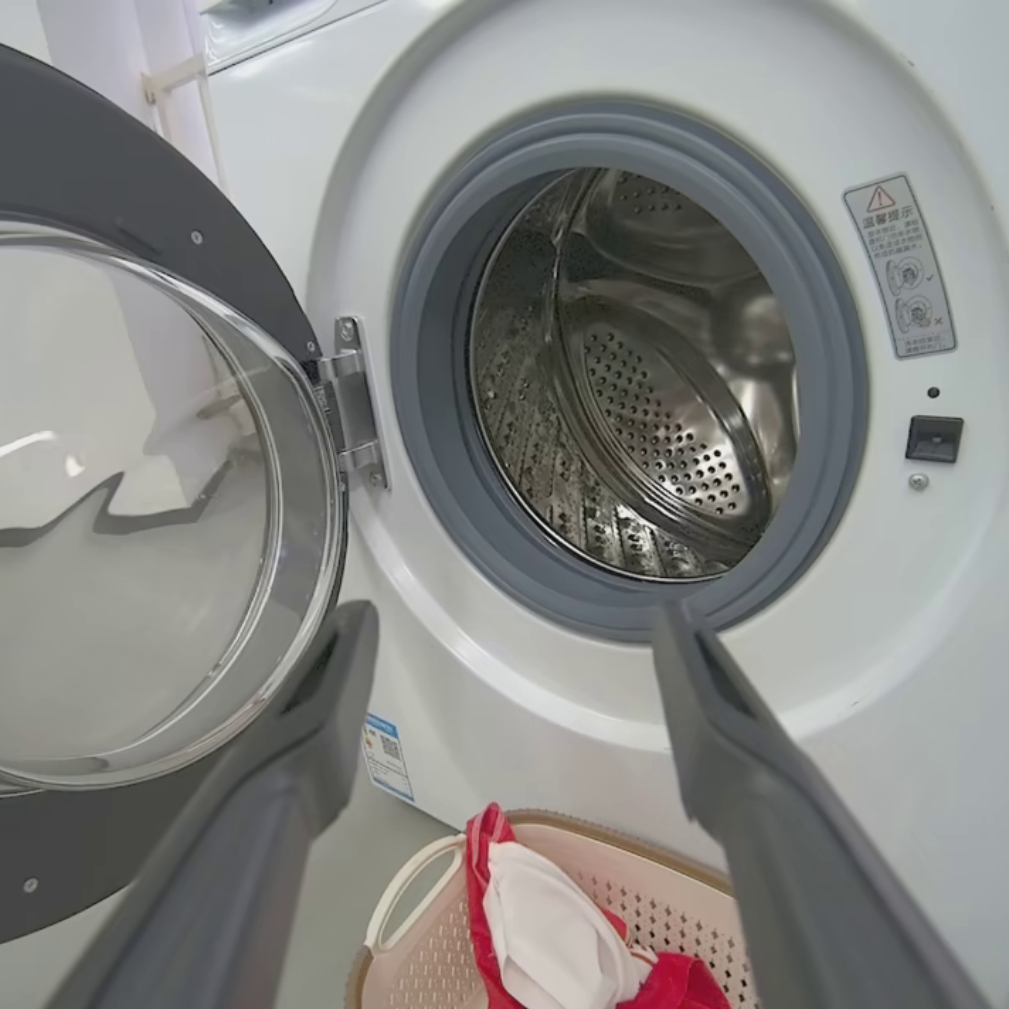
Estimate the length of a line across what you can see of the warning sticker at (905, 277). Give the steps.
True size ≈ 8.0 cm
Edge pixels: (874, 182), (931, 353)
Apparent size = √((931 − 874)² + (353 − 182)²) = 180 px
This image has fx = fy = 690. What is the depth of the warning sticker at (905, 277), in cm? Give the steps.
Distance = focal length × true size ÷ apparent size = 690 × 8.0 ÷ 180 = 30.7 cm
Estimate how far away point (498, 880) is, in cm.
48.3
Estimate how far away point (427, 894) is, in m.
0.502
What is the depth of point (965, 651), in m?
0.330
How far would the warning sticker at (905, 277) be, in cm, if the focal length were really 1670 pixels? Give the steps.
Distance = focal length × true size ÷ apparent size = 1670 × 8.0 ÷ 180 = 74.2 cm
